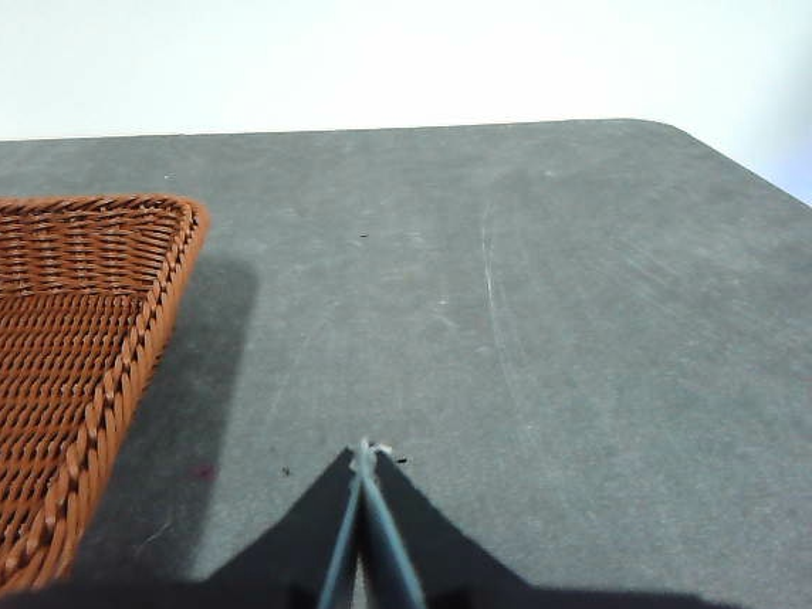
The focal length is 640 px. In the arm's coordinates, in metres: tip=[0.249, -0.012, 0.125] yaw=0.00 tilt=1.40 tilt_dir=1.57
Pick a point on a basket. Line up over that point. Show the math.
Basket: pixel (31, 368)
Where the gripper would land: below the picture
Error right in the picture: about -0.176 m
Error up in the picture: about 0.181 m
Picture right, in the arm's axes = (cos(yaw), sin(yaw)) = (cos(0.00), sin(0.00)) = (1.000, 0.000)
Picture up, in the arm's axes = (-sin(yaw), cos(yaw)) = (0.000, 1.000)
Move = error right * picture right + error up * picture up = -0.176 * (1.000, 0.000) + 0.181 * (0.000, 1.000) = (-0.176, 0.181) m
New position = tip + move = (0.249, -0.012) + (-0.176, 0.181) = (0.073, 0.169) m
Distance to move = sqrt((-0.176)^2 + 0.181^2) = 0.252 m
Already lined up (within 0.02 m)? 0.252 >= 0.02, so no
